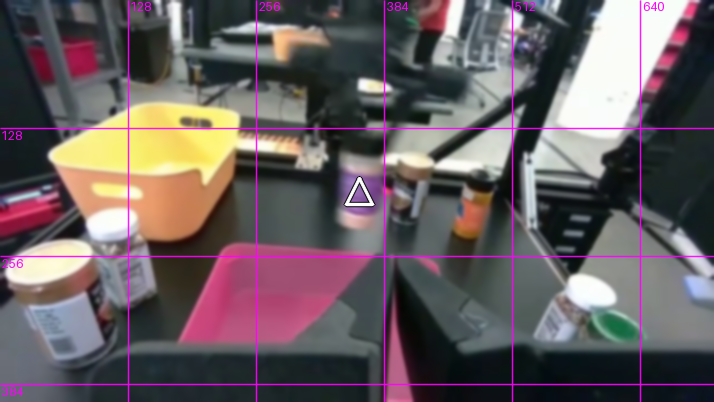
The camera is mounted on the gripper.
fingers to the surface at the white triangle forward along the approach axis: 284 mm.
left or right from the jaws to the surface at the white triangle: Left.
